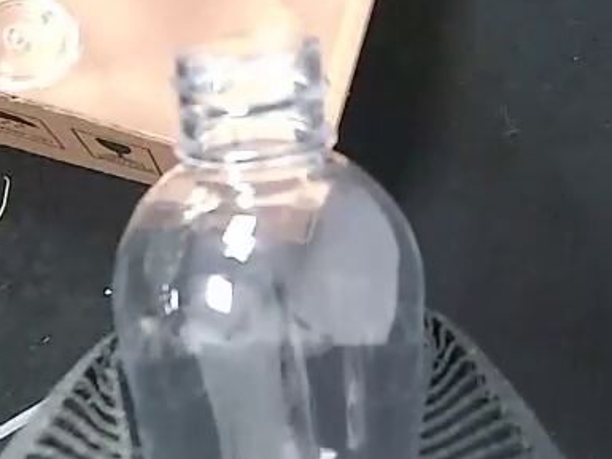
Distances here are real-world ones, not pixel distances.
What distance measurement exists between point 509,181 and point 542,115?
1.10 inches

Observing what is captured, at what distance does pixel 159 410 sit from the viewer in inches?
4.98

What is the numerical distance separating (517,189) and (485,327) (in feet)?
0.159

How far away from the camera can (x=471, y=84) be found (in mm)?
251

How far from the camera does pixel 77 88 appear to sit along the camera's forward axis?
0.243 meters

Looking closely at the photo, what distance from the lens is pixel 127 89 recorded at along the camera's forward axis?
24.5 cm

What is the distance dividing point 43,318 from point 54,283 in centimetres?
1.1

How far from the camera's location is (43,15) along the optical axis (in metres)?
0.251

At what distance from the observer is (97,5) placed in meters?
0.254

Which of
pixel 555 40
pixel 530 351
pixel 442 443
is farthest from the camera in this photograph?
pixel 555 40

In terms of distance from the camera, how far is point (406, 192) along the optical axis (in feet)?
0.785

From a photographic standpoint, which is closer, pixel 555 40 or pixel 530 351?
pixel 530 351

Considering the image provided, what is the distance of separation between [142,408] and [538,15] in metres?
0.204

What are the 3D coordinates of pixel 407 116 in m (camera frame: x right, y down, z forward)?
(0.035, -0.039, 0.247)

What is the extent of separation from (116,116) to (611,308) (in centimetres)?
17.2

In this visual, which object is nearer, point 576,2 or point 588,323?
point 588,323

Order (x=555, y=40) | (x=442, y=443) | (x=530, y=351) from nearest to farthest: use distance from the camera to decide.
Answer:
1. (x=442, y=443)
2. (x=530, y=351)
3. (x=555, y=40)

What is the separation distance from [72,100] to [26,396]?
95mm

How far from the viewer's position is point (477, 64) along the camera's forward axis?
9.97 inches

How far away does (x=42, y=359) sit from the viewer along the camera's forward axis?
0.223m

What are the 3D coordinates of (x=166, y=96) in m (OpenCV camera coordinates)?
(-0.047, -0.045, 0.245)

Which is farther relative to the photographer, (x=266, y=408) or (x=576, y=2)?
(x=576, y=2)

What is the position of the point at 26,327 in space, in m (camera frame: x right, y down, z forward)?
(-0.086, 0.030, 0.226)
